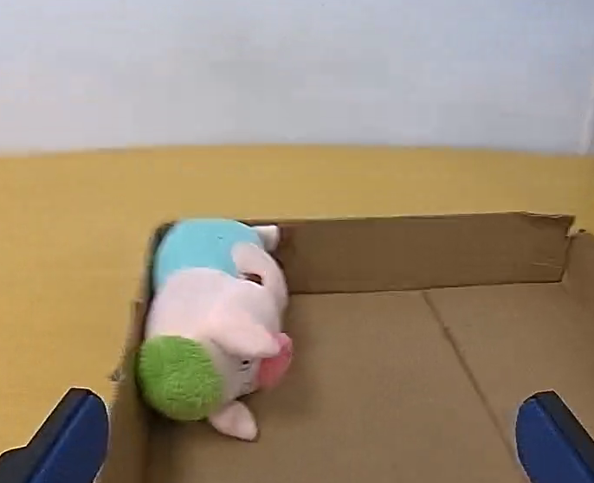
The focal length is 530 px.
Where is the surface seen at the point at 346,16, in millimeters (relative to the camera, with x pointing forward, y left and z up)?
(875, -86, 397)

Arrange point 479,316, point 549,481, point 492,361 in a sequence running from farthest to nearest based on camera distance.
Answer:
1. point 479,316
2. point 492,361
3. point 549,481

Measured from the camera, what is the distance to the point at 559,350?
454 mm

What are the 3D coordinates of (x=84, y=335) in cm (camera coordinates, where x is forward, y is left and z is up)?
(45.7, 19.6, -8.6)

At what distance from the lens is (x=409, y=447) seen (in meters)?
0.358

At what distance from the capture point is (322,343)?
1.519ft

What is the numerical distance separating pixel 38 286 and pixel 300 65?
59.7cm

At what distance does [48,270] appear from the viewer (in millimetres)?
552

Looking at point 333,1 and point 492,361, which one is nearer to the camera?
point 492,361

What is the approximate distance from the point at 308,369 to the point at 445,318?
15.4cm

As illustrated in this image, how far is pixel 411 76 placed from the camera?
37.05 inches

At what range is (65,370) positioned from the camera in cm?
41.4

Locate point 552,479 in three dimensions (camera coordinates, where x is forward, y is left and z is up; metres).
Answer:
(0.086, -0.049, -0.046)

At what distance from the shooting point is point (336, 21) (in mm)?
876

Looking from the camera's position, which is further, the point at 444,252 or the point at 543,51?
the point at 543,51

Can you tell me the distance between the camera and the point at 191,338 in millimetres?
334

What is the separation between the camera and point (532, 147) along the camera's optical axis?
104.3cm

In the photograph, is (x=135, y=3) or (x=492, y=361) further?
(x=135, y=3)

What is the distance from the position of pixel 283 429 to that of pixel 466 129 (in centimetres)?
80.7

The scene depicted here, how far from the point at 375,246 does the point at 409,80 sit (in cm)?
53.6

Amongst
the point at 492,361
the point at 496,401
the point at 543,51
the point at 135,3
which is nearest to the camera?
the point at 496,401

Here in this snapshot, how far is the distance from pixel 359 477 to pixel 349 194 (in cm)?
50.1

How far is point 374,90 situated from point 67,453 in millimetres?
934
